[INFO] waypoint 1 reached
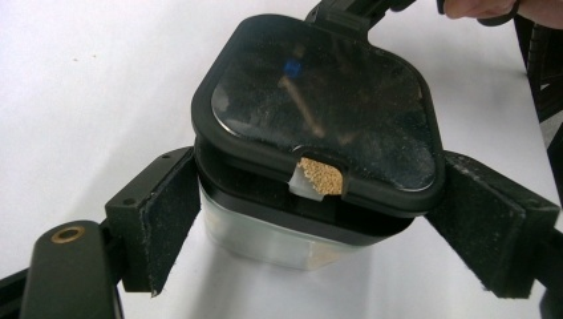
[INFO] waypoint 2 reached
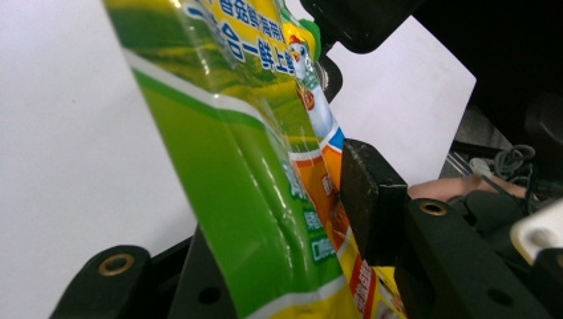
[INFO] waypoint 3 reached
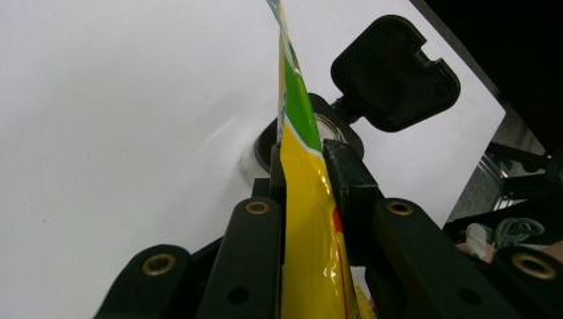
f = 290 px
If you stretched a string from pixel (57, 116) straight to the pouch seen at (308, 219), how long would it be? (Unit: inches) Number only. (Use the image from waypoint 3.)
10.1
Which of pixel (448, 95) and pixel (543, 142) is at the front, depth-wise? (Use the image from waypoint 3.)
pixel (448, 95)
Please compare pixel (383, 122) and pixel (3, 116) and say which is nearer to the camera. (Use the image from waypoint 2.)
pixel (3, 116)
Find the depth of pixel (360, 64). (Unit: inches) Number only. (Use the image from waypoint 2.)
13.7
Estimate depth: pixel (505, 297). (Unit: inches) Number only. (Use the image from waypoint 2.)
2.0
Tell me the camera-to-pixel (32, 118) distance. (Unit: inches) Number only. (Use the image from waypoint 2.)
8.0
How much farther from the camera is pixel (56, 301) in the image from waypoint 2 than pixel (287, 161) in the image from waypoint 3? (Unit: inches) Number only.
3.3
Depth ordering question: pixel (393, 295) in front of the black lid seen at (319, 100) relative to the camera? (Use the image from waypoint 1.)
no
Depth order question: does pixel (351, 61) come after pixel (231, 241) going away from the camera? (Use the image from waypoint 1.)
no
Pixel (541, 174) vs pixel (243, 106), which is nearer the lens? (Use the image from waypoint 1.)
pixel (243, 106)
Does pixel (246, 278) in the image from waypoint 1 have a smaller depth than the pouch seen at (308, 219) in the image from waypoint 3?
no
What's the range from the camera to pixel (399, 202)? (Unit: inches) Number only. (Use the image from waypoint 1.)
2.8
